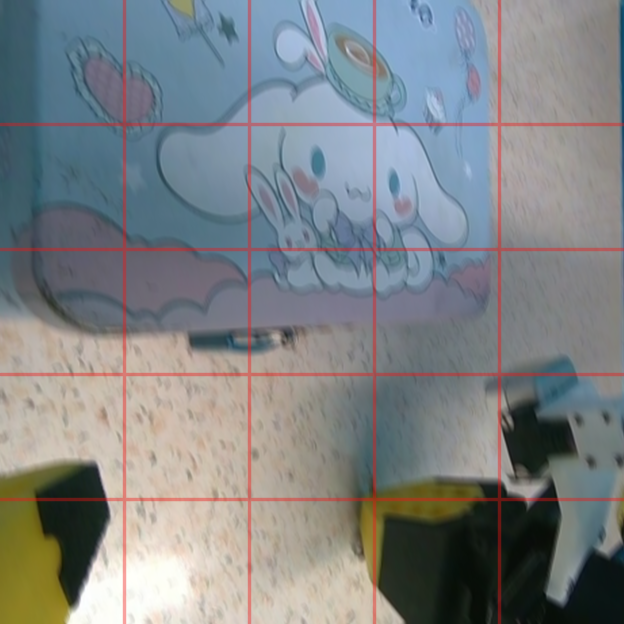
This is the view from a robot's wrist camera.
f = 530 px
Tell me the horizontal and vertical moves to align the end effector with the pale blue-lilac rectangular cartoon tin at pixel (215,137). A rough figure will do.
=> left: 3 cm and up: 5 cm
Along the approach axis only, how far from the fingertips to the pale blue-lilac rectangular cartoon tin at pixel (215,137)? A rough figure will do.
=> 6 cm
